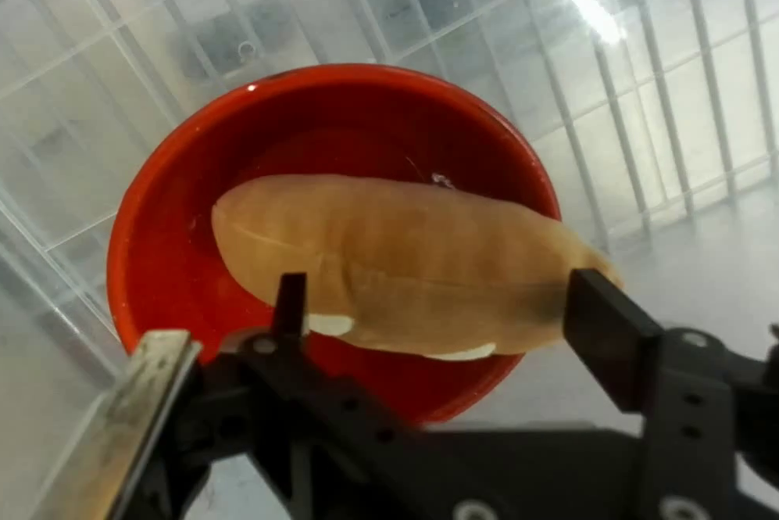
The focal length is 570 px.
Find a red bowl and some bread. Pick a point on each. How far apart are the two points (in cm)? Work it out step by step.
Red bowl: pixel (356, 120), depth ≈ 20.8 cm
Bread: pixel (436, 264), depth ≈ 16.3 cm
Difference across the image ≈ 5.5 cm
Depth difference = 20.8 - 16.3 = 4.5 cm
Distance = sqrt(difference across the image^2 + depth difference^2) = sqrt(5.5^2 + 4.5^2) = 7.1 cm
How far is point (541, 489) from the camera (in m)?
0.084
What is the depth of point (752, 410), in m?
0.114
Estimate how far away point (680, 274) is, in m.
0.280
